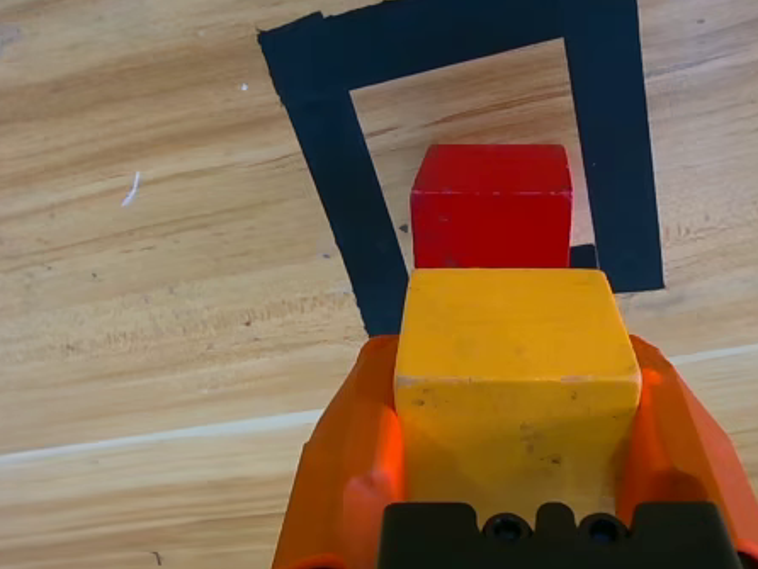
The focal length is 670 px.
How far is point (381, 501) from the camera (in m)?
0.104
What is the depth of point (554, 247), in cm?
16.7
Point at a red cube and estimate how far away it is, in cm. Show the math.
Location: (492, 206)
Opposite edges: (410, 206), (571, 206)
Apparent size = 571 - 410 = 161 px
Real size ≈ 3.9 cm
Depth = focal length · real size / apparent size = 670 · 3.9 / 161 = 16.2 cm
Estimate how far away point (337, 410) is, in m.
0.116
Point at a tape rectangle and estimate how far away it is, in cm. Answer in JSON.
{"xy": [597, 89], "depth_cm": 18.6}
